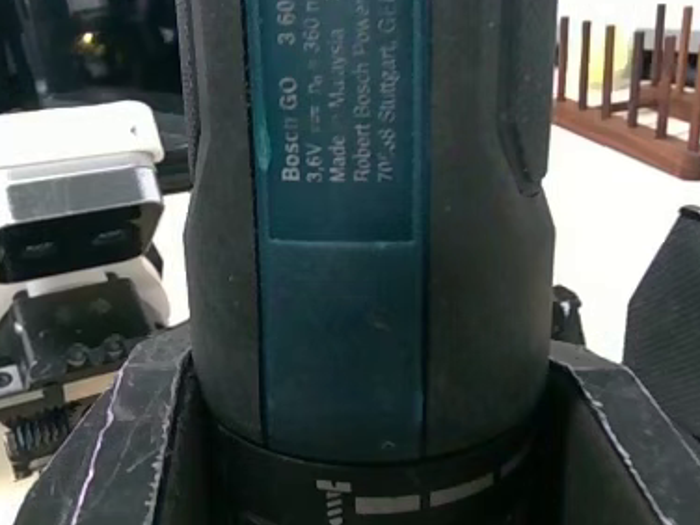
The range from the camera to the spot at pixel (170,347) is 81 mm.
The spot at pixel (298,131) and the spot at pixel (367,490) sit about 33 mm from each other.
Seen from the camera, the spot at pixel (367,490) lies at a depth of 68 mm.
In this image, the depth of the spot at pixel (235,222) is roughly 65 mm.
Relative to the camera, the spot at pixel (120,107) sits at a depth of 177 mm.
